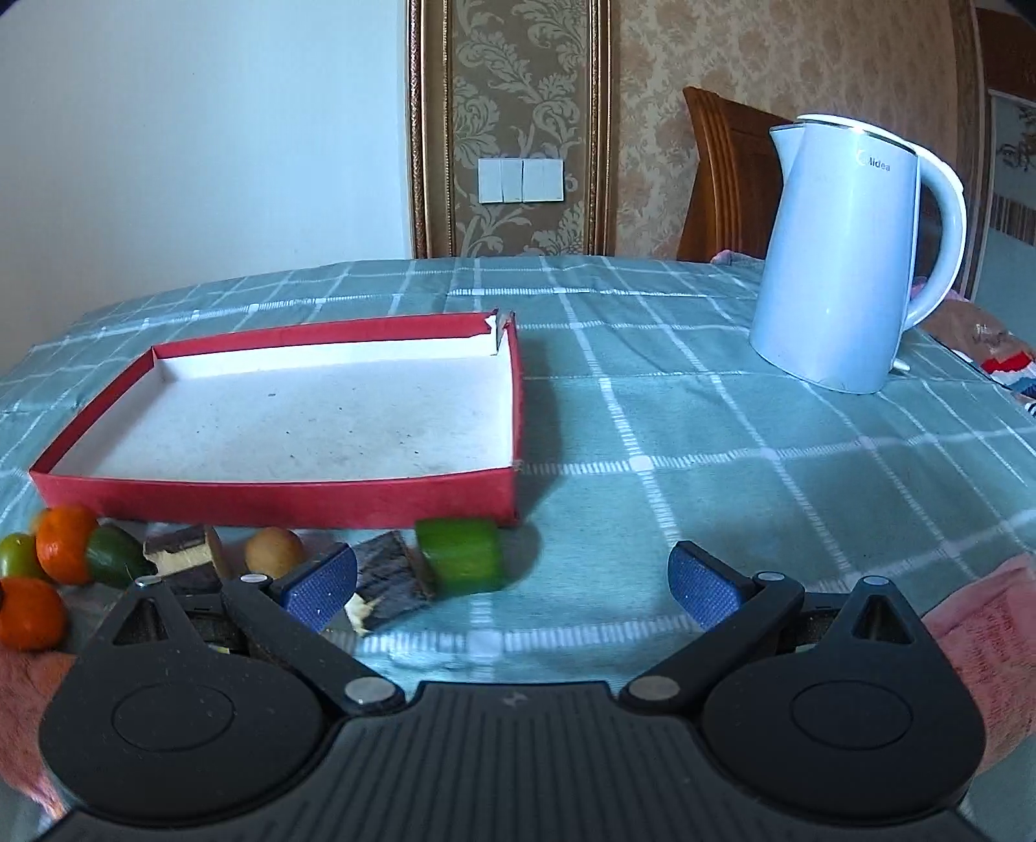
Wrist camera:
1. Which side of the green chunk, right or left as the camera sees it, would you poke so that it slides farther from the pale blue electric kettle?
Right
2. Starting at the pale blue electric kettle and applying the offset to the green chunk twice, on which side of the green chunk do you land, right or left?
Left
3. To hold on to the part of the red tray at (278, 498) with a single half-width crop, which side should I cut away, right or left?
Right
4. A curtain is lowered over the photo from its top edge. Which of the pale blue electric kettle or the green chunk gets covered first?
The pale blue electric kettle
5. If only the right half of the picture were blacked out, would the red tray at (278, 498) be mostly blacked out too?
No
